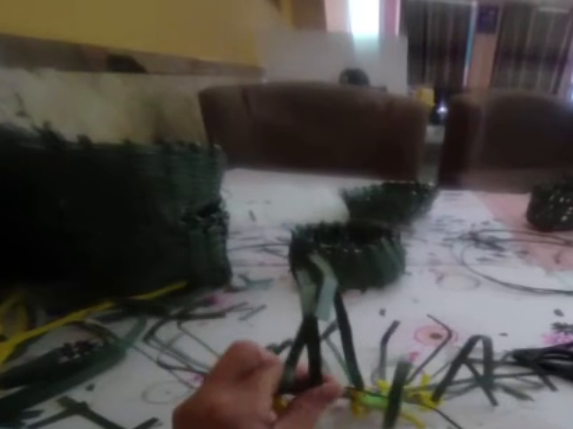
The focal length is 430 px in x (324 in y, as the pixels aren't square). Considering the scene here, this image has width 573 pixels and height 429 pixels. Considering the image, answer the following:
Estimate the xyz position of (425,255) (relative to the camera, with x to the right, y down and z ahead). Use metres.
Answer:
(0.220, 0.077, 0.715)

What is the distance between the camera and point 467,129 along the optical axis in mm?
1712

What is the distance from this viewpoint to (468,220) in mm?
905

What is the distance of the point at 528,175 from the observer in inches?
65.29

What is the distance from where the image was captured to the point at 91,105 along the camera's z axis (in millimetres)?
1343

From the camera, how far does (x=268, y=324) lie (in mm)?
539

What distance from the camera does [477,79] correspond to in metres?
5.045

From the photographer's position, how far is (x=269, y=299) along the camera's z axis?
1.984 ft

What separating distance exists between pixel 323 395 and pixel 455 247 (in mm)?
582

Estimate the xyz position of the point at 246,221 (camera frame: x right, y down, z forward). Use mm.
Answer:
(-74, 21, 951)

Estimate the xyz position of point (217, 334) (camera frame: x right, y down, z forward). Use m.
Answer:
(-0.085, 0.178, 0.521)

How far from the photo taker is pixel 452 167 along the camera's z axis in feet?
5.765

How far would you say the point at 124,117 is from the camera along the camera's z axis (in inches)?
58.80
